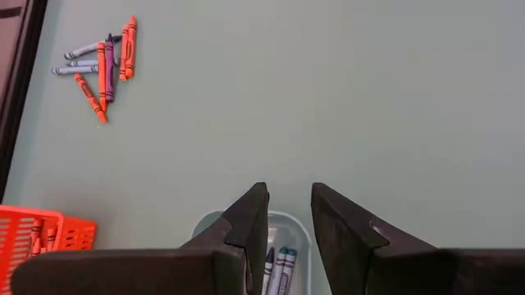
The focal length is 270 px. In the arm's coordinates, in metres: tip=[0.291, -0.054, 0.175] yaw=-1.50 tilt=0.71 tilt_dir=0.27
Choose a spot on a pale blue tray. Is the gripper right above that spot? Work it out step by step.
Pale blue tray: pixel (288, 242)
Where the gripper would land: (305, 224)
Error right in the picture ≈ -0.017 m
Error up in the picture ≈ -0.018 m
Picture right, in the arm's axes = (cos(yaw), sin(yaw)) = (cos(-1.50), sin(-1.50)) = (0.071, -0.997)
Picture up, in the arm's axes = (-sin(yaw), cos(yaw)) = (0.997, 0.071)
Move = error right × picture right + error up × picture up = -0.017 × (0.071, -0.997) + (-0.018) × (0.997, 0.071) = (-0.019, 0.016) m
Target = tip + move = (0.291, -0.054) + (-0.019, 0.016) = (0.272, -0.038) m
Distance to move = √((-0.019)² + 0.016²) = 0.025 m
Lined up (within 0.02 m)? 0.025 ≥ 0.02, so no
